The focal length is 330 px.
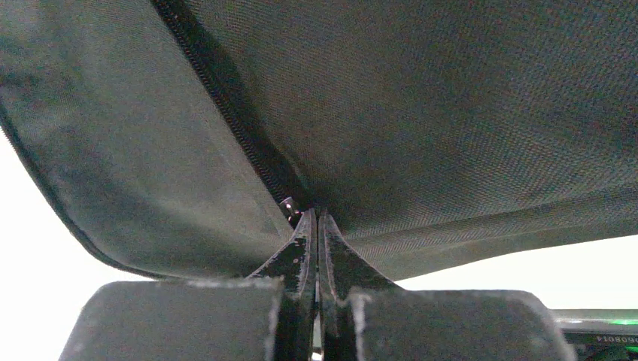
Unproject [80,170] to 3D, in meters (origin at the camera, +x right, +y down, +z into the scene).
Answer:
(-0.164, -0.007, 0.218)

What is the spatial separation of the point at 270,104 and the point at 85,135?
14.8 centimetres

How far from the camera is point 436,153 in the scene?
12.5 centimetres

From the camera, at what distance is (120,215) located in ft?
0.734

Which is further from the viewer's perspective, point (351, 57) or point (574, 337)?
point (574, 337)

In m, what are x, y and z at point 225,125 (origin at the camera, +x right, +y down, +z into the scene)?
(-0.045, -0.025, 0.151)

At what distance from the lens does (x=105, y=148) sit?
0.688 feet

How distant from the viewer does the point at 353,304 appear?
0.036 meters

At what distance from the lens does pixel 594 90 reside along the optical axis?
0.333 ft

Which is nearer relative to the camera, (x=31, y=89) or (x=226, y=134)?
(x=226, y=134)

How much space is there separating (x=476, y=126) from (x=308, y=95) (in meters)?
0.066

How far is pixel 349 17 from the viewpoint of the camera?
11.8 cm

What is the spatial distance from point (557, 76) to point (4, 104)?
29.2 cm

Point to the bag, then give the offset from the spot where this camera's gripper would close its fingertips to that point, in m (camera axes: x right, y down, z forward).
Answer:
[452, 113], offset (0.049, -0.041, -0.032)

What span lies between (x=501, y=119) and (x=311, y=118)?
2.85 inches

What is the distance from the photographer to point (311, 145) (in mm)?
144

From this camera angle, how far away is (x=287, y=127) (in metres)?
0.146

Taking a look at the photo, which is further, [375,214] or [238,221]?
[238,221]
